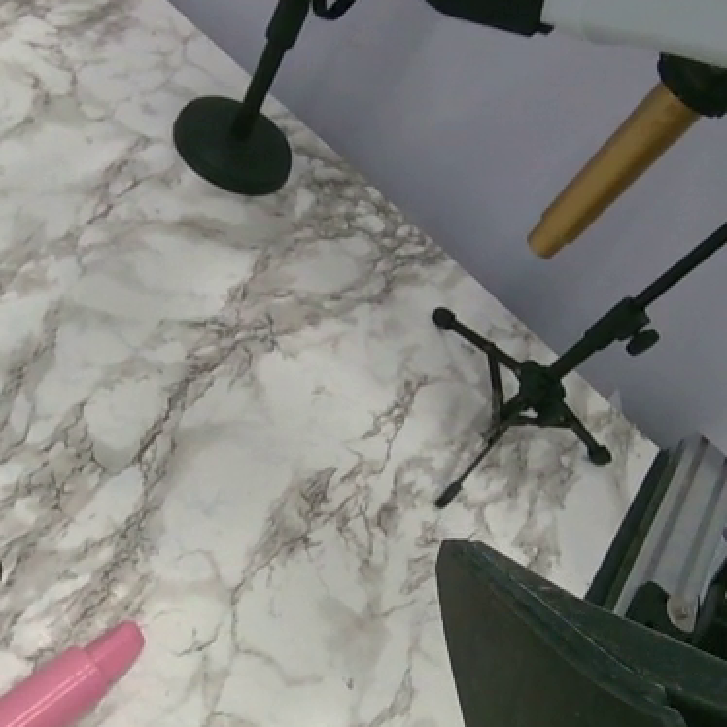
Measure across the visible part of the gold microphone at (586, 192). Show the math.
True size ≈ 13.6 cm
Edge pixels: (531, 247), (680, 99)
Size in the image = √((680 − 531)² + (247 − 99)²) = 210 px
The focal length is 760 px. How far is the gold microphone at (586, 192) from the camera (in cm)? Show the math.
Depth = focal length × true size / size in the image = 760 × 13.6 / 210 = 49.2 cm
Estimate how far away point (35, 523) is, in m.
0.445
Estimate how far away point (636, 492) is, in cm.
67.2
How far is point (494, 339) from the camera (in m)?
0.696
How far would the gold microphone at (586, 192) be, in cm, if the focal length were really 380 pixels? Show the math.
Depth = focal length × true size / size in the image = 380 × 13.6 / 210 = 24.6 cm
